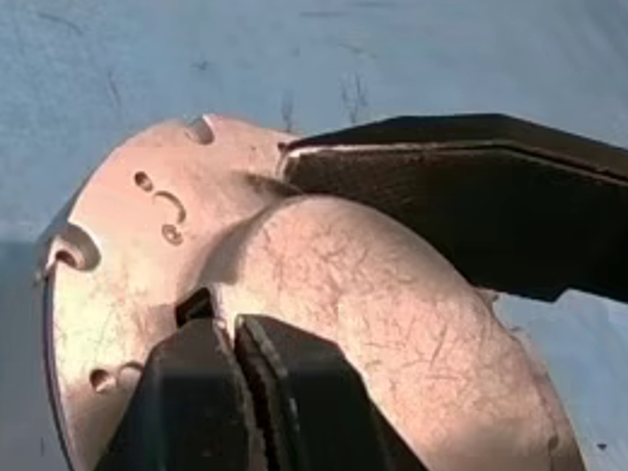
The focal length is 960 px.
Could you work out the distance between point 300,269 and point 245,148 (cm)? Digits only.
2.3

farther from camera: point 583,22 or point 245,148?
point 583,22

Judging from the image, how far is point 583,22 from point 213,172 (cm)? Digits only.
35.0

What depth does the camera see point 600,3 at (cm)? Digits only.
48.4

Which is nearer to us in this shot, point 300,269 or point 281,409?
point 281,409

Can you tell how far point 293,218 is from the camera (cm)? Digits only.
12.9

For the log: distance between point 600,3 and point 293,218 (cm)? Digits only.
39.5

